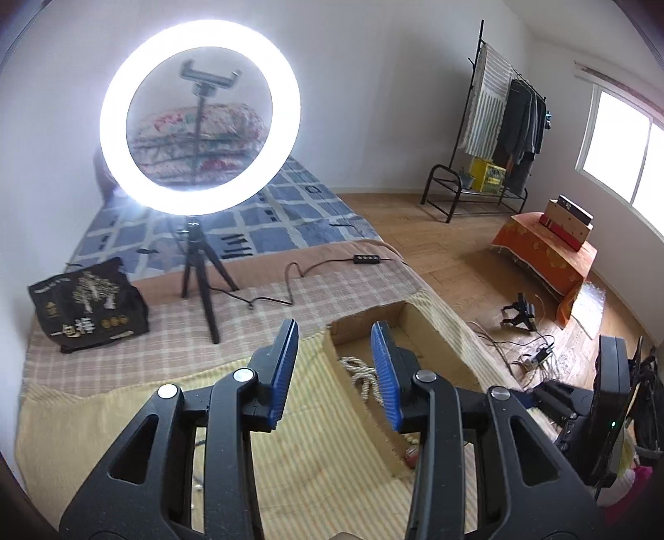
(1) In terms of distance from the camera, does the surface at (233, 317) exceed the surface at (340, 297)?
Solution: no
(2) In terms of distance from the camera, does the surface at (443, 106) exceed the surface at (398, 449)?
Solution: yes
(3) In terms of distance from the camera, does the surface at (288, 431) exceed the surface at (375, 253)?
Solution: no
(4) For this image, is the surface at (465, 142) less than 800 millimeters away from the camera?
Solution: no
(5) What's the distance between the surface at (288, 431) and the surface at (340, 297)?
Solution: 292 millimeters
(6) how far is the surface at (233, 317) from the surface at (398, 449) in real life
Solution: 354 millimeters
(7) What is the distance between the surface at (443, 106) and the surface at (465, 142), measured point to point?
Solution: 442 millimeters
